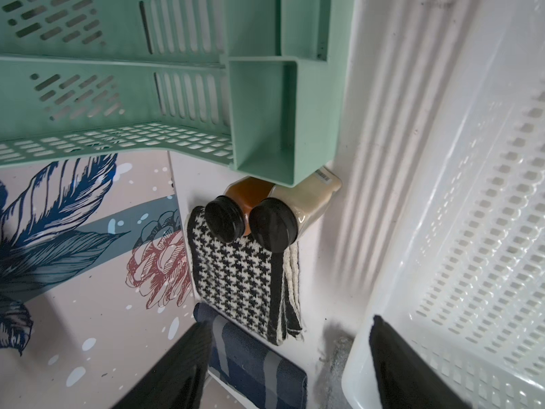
| distance the surface at column 144, row 229 to the surface at column 47, row 33 (cm) | 33.0 |
| depth reading for the surface at column 506, row 372 (cm) | 21.7 |
| depth to the surface at column 144, row 229 (cm) | 51.0 |
| front-most of the surface at column 87, row 44, the surface at column 443, row 38 | surface at column 443, row 38 |
| the surface at column 475, row 395 distance from lens (cm) | 23.6 |
| estimated depth of the surface at column 47, row 33 (cm) | 27.2 |
